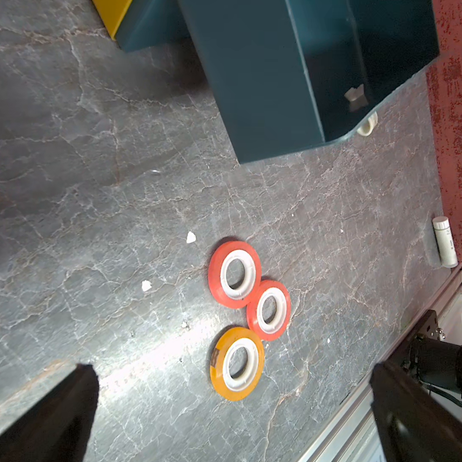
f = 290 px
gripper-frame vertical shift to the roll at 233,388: 14 centimetres down.
